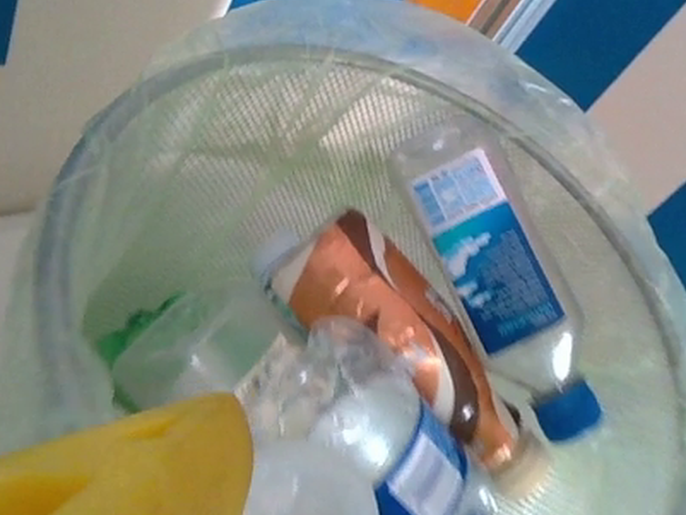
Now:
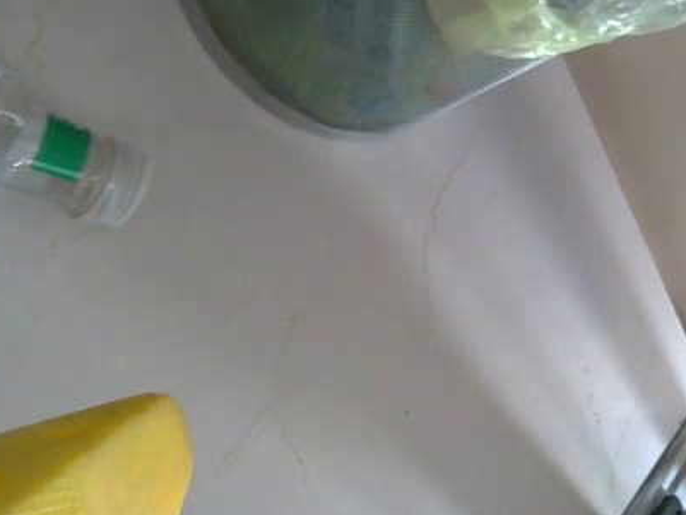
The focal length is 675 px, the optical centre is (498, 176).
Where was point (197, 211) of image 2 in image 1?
out of view
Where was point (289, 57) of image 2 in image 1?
out of view
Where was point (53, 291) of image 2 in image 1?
out of view
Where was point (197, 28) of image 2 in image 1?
out of view
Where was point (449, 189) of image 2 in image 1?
out of view
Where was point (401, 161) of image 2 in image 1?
out of view
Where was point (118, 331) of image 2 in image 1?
out of view
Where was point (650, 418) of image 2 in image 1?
out of view
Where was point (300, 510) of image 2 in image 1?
out of view
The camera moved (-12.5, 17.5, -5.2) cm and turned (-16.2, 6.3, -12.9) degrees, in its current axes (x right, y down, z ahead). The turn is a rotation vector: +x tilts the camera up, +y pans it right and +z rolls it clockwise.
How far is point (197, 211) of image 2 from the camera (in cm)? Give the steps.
In image 1: out of view, so can't triangulate
Depth ≈ 36.4 cm
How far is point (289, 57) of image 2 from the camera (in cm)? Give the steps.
In image 1: out of view, so can't triangulate
Depth ≈ 37.8 cm
